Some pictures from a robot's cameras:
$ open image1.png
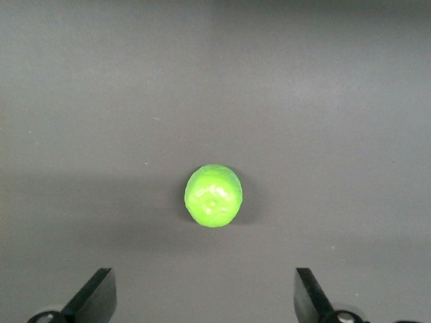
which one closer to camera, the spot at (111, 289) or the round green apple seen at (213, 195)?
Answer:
The spot at (111, 289).
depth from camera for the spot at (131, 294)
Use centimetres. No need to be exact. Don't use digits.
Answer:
Forty-five centimetres.
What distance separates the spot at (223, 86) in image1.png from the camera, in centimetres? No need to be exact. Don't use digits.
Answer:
Forty-one centimetres.
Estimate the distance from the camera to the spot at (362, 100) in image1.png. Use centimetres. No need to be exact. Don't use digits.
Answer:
Forty-one centimetres.
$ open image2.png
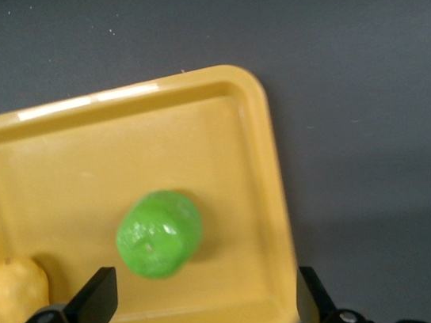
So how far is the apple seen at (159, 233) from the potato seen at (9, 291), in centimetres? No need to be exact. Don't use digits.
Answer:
Eighteen centimetres.
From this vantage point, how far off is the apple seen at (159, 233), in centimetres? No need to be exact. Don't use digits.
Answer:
Twenty-four centimetres.
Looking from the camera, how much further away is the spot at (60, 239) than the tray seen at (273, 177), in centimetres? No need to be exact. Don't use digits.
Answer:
Five centimetres.
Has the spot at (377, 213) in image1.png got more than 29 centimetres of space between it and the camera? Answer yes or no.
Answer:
Yes.
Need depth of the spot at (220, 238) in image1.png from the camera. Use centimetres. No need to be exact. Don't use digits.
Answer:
Forty-four centimetres.
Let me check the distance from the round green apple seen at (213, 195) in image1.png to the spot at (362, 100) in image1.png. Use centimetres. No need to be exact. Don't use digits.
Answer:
Twenty-four centimetres.
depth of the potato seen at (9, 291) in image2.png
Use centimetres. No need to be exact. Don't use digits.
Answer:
Twenty-nine centimetres.
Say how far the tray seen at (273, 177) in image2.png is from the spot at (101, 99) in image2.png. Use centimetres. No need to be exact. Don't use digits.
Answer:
Seventeen centimetres.
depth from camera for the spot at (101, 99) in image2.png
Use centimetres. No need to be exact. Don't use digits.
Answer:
Twenty-seven centimetres.
